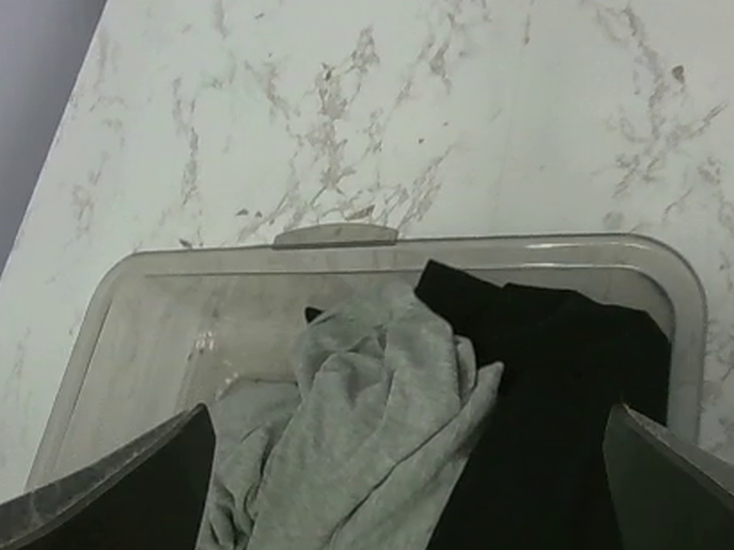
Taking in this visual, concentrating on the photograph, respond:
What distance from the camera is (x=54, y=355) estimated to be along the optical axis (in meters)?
0.679

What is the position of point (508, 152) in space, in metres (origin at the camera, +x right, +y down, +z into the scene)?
(0.098, -0.084, 0.484)

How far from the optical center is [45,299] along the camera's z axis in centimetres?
72.6

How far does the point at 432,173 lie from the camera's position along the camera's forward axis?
51.4 centimetres

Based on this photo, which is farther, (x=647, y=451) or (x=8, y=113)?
(x=8, y=113)

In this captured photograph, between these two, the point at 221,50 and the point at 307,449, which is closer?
the point at 307,449

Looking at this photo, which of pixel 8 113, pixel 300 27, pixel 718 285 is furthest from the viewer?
pixel 8 113

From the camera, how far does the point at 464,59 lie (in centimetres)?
54.3

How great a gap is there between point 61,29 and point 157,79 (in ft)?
0.777

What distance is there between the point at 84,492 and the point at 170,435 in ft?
0.095

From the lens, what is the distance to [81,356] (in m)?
0.506

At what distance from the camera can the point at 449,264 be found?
0.363 m

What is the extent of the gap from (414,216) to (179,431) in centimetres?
38.9

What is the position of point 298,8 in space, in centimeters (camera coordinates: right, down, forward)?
(-6.4, -25.3, 68.8)

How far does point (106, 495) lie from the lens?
99mm

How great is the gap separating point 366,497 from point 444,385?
0.231 ft

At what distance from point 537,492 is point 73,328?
52.1cm

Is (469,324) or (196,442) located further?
(469,324)

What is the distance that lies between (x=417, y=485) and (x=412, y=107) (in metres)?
0.321

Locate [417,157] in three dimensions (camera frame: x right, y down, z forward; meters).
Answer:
(0.039, -0.087, 0.528)

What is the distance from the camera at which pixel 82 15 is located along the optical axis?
944 millimetres

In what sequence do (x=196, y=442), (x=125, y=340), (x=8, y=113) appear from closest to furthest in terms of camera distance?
1. (x=196, y=442)
2. (x=125, y=340)
3. (x=8, y=113)

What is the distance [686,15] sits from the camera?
0.452 m
